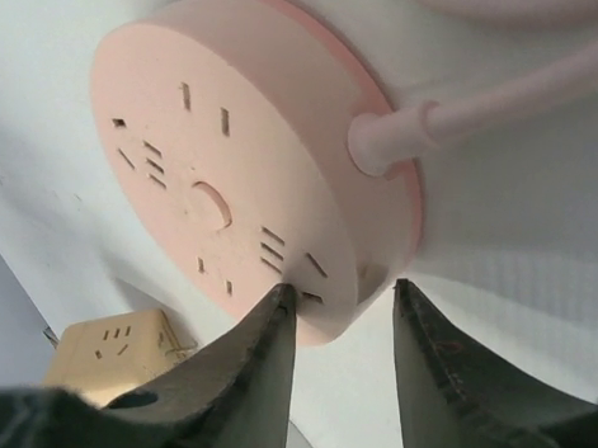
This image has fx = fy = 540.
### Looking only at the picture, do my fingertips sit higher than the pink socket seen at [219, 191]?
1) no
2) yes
1

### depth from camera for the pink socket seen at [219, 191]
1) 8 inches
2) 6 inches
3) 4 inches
2

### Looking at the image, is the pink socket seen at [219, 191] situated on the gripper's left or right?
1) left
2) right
1

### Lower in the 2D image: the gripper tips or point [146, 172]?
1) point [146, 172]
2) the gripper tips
2

